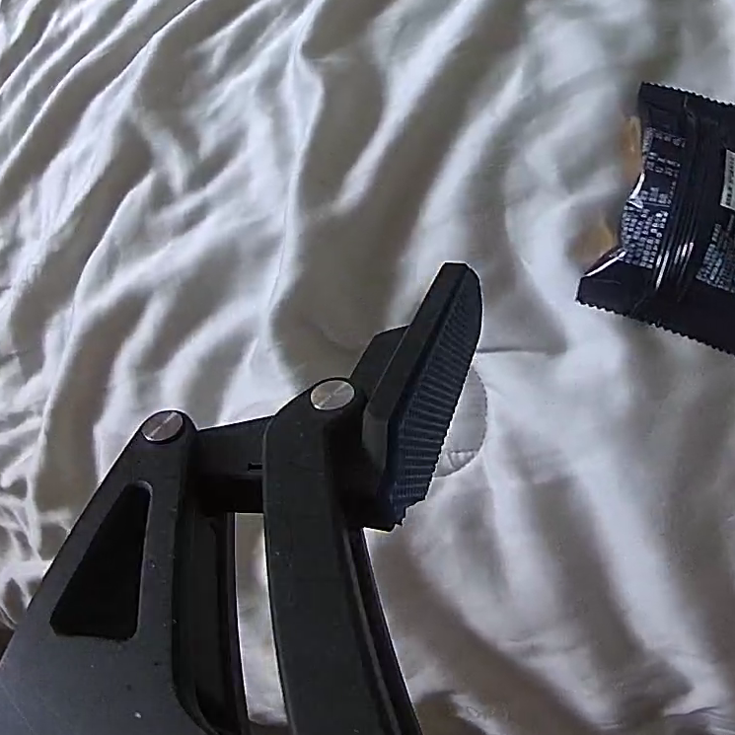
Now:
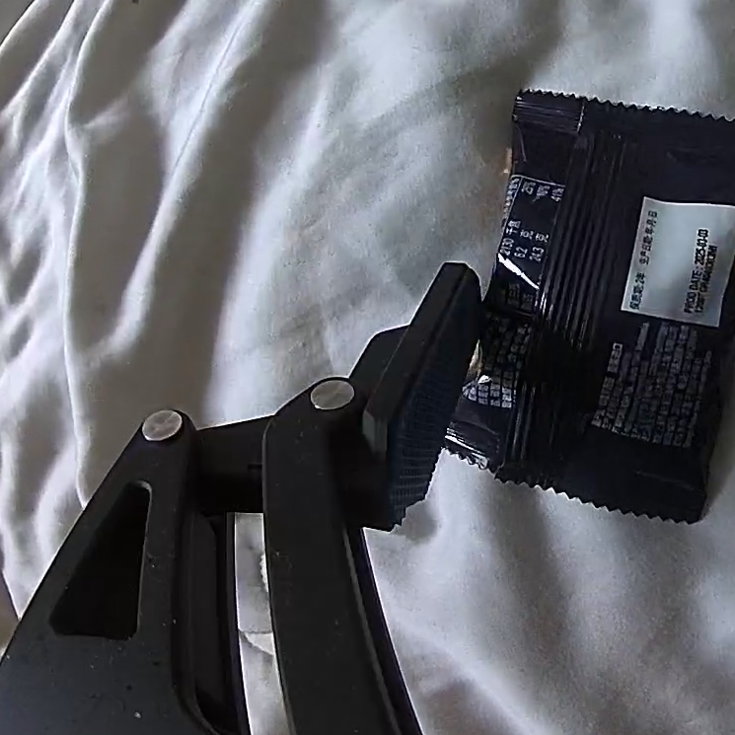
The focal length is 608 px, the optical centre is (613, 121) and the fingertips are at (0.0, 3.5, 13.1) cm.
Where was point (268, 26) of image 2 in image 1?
[480, 20]
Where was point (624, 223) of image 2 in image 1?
[711, 159]
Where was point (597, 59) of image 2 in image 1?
[698, 70]
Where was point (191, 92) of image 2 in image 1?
[409, 53]
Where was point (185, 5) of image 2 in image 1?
out of view
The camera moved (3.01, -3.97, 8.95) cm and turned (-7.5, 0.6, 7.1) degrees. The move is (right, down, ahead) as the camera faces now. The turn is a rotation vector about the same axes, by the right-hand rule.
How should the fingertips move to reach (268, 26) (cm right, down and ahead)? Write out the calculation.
Same point in image 1: (480, 20)
Lens distortion: too large to triangulate
Depth by eye ≈ 14.3 cm
Right of the camera ≈ -9.3 cm
Down from the camera ≈ -2.6 cm
Offset = (right, down, depth) − fingertips = (-9.3, -2.6, 14.3) − (0.0, 3.5, 13.1) = (-9.3, -6.1, 1.2) cm
Between the fingers? no
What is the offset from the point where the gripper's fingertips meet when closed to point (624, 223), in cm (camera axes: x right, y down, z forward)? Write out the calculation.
Same point in image 1: (711, 159)
Lens distortion: small
Without the rotation = (711, 159) rotated by (7.5, -0.6, -7.1) degrees = (704, 67)
Parallax in y = 67 − 223 = -156 px
Pixels from centre = 67 − 121 = -54 px
Depth = (focal length × move down − pixels from centre × move ahead) / parallax = (608 × (-3.97) − (-54) × 8.95) / (-156) = (-2413.76 − (-483.3)) / (-156) = -1930.46 / (-156) = 12.4 cm
Right of the camera = (x − centre x) × depth / focal length = (624 − 613) × 12.4 / 608 = 0.2 cm
Down from the camera = (y − centre y) × depth / focal length = (223 − 121) × 12.4 / 608 = 2.1 cm
Offset = (right, down, depth) − fingertips = (0.2, 2.1, 12.4) − (0.0, 3.5, 13.1) = (0.2, -1.4, -0.7) cm
Between the fingers? maybe
